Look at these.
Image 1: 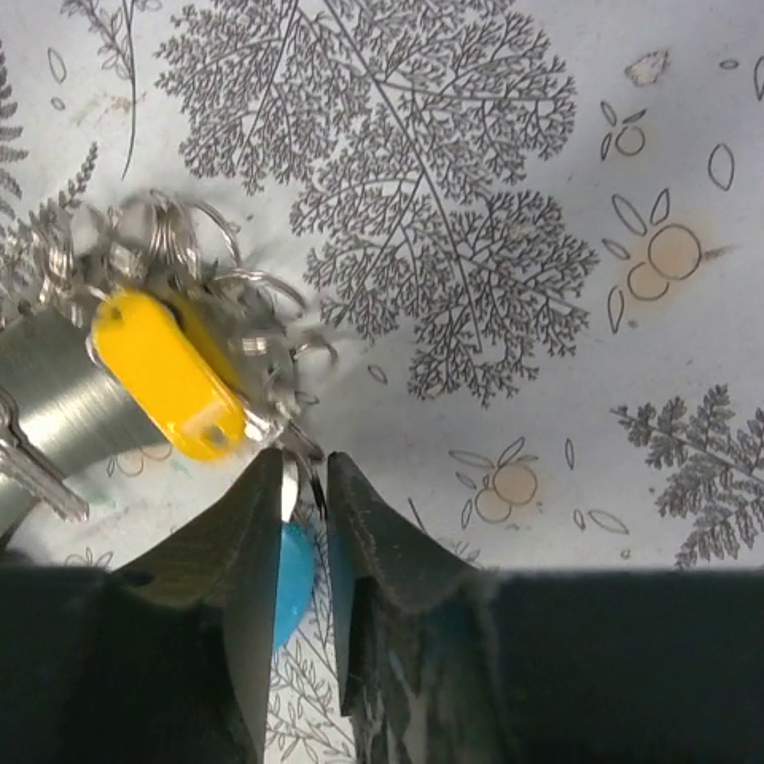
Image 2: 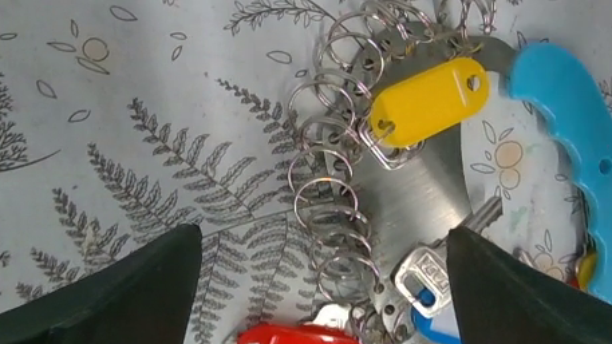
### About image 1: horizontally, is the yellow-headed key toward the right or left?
left

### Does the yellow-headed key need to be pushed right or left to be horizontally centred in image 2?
left

